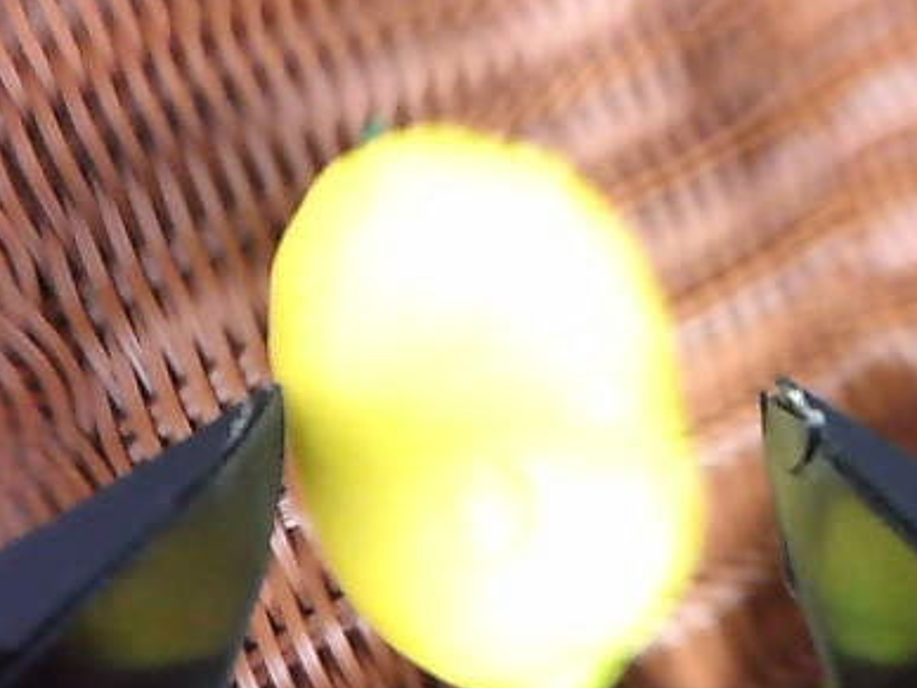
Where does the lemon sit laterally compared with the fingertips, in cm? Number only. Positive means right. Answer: -0.5
